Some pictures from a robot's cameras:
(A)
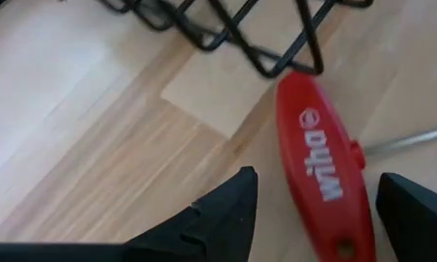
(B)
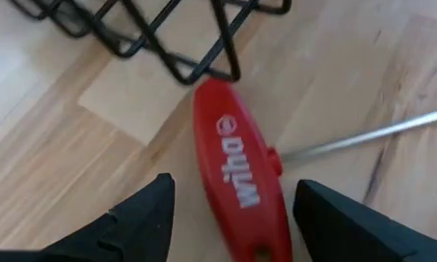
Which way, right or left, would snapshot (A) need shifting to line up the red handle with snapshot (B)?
left
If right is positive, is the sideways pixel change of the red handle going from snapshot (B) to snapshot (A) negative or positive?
positive
